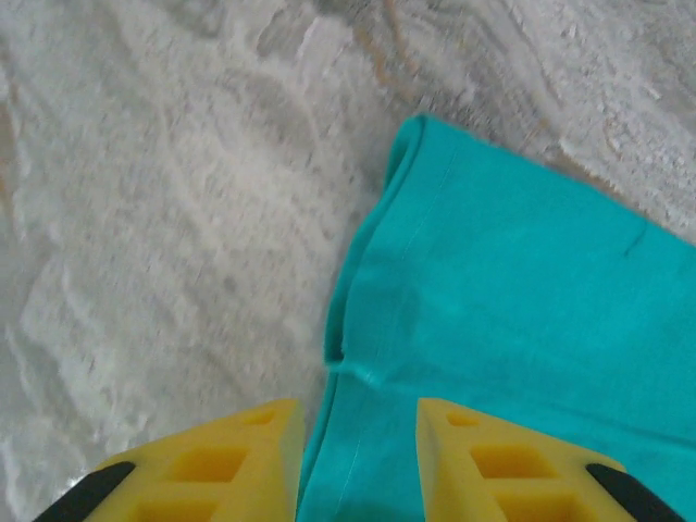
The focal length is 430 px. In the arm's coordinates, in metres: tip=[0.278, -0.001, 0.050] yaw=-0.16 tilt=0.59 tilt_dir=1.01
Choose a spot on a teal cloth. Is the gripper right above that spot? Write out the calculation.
Teal cloth: pixel (501, 290)
Going straight down, the gripper lands at: (330, 391)
Gap right in the image ≈ 0.054 m
Gap up in the image ≈ 0.030 m
Image right, in the arm's axes = (cos(yaw), sin(yaw)) = (cos(-0.16), sin(-0.16)) = (0.987, -0.159)
Image up, in the arm's axes = (-sin(yaw), cos(yaw)) = (0.159, 0.987)
Move = gap right · image right + gap up · image up = 0.054 · (0.987, -0.159) + 0.030 · (0.159, 0.987) = (0.058, 0.021) m
Goal = tip + move = (0.278, -0.001) + (0.058, 0.021) = (0.336, 0.020) m
Distance to move = √(0.058² + 0.021²) = 0.062 m
Lined up (within 0.02 m)? 0.062 ≥ 0.02, so no
